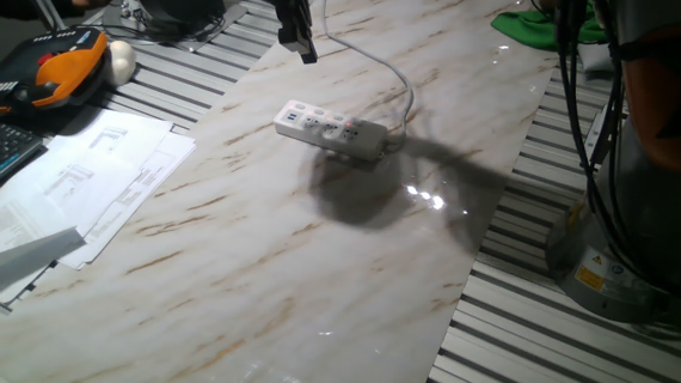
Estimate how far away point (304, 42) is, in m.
0.782
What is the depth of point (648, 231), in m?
0.665
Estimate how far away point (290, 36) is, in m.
0.745
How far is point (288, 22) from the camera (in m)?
0.749
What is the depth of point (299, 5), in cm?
76.0
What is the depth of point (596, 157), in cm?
71.8
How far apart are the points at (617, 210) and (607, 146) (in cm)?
8.4
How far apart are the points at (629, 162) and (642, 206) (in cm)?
5.7
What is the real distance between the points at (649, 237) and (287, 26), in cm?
53.6
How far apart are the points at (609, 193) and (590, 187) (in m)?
0.031
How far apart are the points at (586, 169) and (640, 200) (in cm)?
8.9
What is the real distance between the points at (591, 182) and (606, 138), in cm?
6.0
